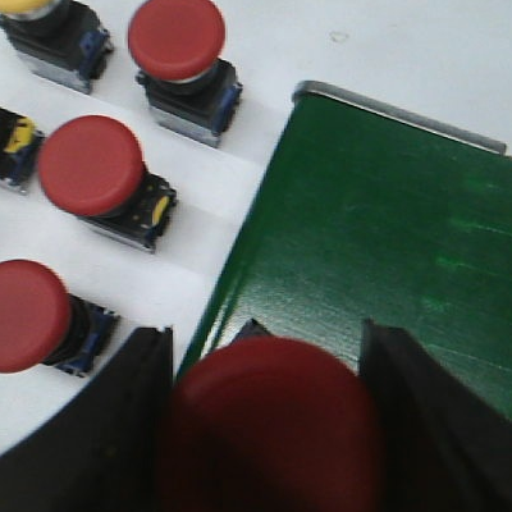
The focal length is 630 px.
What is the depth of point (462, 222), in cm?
22.1
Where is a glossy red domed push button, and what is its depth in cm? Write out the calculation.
Position in the image: (270, 467)
Endpoints: (156, 449), (383, 449)
Apparent size = 383 - 156 = 227 px
True size ~ 3.7 cm
Distance = focal length * true size / apparent size = 630 * 3.7 / 227 = 10.3 cm
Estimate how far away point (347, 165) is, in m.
0.228
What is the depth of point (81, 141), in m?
0.229
